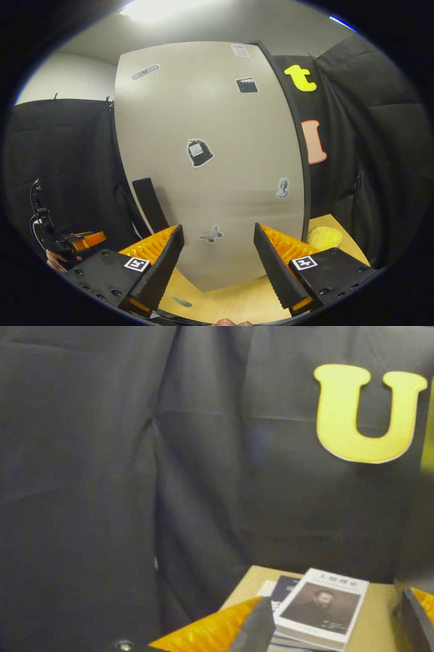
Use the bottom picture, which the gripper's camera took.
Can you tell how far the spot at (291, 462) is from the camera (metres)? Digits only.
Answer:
0.850
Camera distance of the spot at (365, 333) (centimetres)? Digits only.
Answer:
69.7
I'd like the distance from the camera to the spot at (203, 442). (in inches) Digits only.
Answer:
37.2
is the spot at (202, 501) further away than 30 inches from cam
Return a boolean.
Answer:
True
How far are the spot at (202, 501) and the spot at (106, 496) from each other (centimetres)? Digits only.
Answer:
34.5
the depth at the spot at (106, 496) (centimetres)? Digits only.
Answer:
80.9
